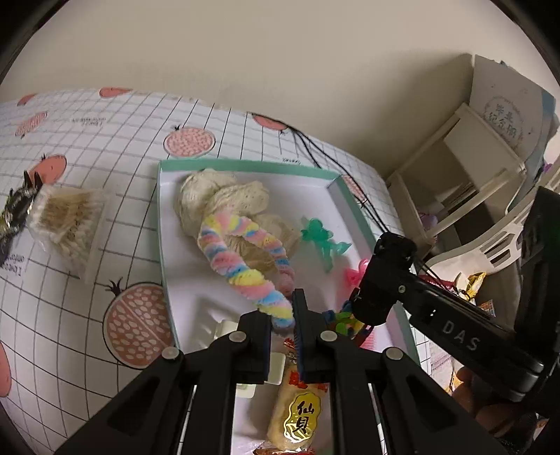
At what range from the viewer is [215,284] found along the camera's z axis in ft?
0.55

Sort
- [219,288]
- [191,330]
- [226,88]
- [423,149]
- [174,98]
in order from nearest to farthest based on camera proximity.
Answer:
[191,330] < [219,288] < [174,98] < [226,88] < [423,149]

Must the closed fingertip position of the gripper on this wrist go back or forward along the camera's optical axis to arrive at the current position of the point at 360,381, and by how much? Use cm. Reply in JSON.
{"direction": "back", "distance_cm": 7.9}

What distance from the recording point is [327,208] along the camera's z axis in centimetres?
27.4

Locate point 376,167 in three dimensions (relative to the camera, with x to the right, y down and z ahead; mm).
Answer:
(250, -187, 486)

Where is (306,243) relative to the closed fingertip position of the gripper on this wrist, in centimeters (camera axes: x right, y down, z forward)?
(3.0, -3.1, 9.7)

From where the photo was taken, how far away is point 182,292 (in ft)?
0.49

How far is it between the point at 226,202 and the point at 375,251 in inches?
4.68

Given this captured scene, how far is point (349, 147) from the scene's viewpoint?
1.448ft

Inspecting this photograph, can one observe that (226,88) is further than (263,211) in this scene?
Yes

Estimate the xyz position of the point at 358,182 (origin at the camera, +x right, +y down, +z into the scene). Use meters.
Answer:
(0.143, -0.103, 0.356)

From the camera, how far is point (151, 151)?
0.20m

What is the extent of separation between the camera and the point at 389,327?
0.22 meters

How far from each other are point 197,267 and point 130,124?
22.0 centimetres

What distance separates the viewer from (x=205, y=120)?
0.859 feet

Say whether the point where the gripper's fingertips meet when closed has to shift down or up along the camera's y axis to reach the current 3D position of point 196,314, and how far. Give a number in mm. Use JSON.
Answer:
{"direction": "down", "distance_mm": 21}

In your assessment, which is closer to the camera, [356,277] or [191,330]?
[191,330]

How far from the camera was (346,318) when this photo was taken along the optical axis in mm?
164

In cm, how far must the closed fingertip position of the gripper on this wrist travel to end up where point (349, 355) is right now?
7.1

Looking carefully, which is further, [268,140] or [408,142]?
[408,142]

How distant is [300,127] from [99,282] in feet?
1.38

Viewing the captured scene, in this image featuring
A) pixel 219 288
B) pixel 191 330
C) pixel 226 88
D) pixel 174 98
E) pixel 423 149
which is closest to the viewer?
pixel 191 330

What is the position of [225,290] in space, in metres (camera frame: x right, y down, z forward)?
(-0.043, 0.041, 0.167)

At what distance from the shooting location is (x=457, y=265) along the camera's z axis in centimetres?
36.0

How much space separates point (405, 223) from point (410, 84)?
311 millimetres

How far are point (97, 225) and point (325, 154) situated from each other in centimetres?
33.0

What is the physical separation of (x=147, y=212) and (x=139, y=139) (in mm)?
114
